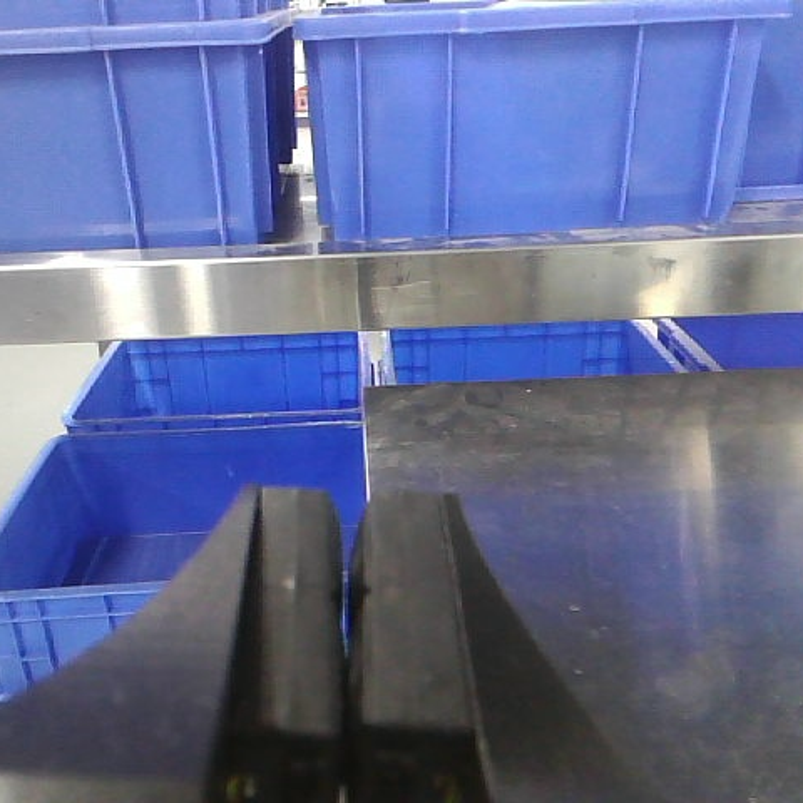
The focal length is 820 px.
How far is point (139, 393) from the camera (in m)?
1.410
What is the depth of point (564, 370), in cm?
141.3
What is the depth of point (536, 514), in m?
0.463
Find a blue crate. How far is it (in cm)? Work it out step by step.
Pixel: (469, 117)
Endpoints: (311, 124), (748, 109)
Size in the image = √((748 − 311)² + (124 − 109)²) = 437 px
Physical size ≈ 32.7 cm
Depth = focal length × physical size / size in the image = 820 × 32.7 / 437 = 61.4 cm
